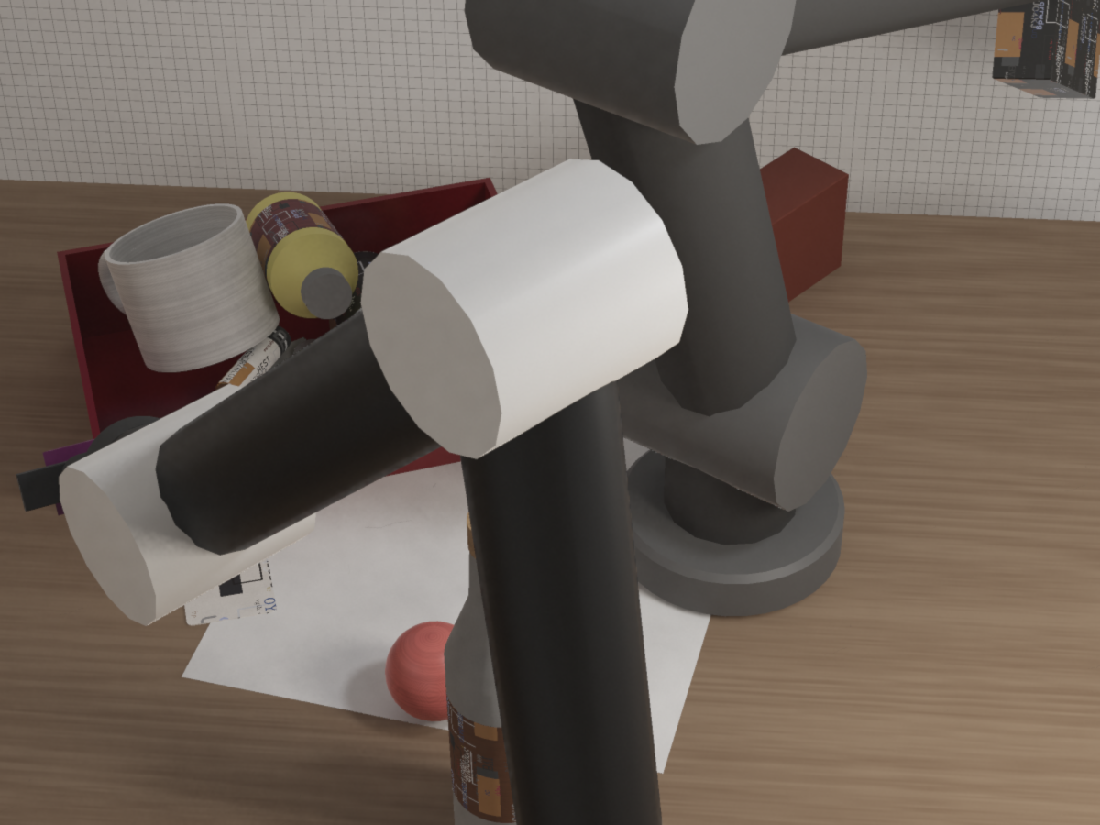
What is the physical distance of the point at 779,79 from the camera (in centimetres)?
180.9

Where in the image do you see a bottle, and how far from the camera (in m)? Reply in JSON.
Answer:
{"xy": [302, 256], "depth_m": 1.415}

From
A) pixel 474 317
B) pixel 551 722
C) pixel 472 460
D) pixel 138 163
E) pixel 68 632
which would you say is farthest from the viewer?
pixel 138 163

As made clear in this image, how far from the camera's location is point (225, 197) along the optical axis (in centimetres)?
167.8

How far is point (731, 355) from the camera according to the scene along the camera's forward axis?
1.211 meters

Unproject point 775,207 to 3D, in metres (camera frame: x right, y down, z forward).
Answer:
(0.153, -0.139, 1.521)

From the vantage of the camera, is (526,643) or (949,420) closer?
(526,643)

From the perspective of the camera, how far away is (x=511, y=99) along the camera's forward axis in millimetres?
1843

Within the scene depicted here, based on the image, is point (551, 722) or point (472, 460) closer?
point (472, 460)

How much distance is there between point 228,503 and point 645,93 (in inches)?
10.25

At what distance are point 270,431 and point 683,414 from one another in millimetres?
443

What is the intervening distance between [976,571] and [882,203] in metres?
0.580

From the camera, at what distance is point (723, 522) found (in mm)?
1326

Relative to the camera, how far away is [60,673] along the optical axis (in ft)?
4.310

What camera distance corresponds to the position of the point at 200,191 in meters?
1.685

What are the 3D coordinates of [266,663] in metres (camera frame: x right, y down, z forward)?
(-0.167, 0.147, 1.317)

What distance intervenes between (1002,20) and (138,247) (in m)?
0.591

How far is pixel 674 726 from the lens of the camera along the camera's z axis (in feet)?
4.185
